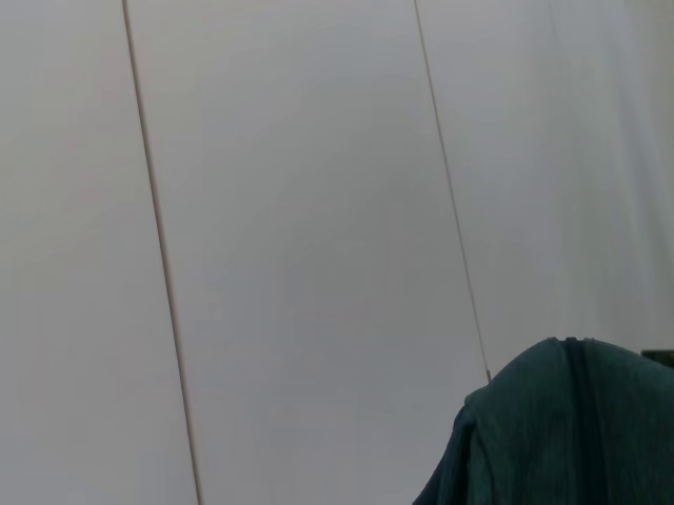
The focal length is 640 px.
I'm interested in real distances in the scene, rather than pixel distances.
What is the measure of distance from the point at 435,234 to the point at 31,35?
16.27 inches

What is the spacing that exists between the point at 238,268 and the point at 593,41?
827 millimetres

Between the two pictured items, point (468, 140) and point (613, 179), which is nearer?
point (468, 140)

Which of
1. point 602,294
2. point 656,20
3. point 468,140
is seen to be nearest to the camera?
point 468,140

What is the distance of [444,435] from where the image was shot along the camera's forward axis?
2.088 ft

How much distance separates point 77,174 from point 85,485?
0.20m

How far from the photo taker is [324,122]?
58.3 centimetres

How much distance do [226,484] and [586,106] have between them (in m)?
0.80

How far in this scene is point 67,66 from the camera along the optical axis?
42.6 cm

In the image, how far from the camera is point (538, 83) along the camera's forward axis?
888 mm

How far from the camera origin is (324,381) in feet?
1.76

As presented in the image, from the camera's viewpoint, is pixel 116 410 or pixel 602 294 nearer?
pixel 116 410

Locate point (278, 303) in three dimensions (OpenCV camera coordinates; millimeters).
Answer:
(-41, 39, 514)

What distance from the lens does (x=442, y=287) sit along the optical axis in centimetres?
66.6

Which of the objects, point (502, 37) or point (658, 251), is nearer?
point (502, 37)

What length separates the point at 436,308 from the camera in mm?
654

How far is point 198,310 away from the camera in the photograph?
46.3 cm

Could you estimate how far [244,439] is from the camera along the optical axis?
0.47m

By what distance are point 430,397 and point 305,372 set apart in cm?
16.3

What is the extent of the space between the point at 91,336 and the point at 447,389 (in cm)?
36.9

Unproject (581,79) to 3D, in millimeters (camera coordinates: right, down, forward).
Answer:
(385, -271, 991)

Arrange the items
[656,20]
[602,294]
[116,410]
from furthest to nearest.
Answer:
1. [656,20]
2. [602,294]
3. [116,410]

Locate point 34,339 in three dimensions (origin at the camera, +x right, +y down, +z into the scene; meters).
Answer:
(-0.175, 0.050, 0.384)
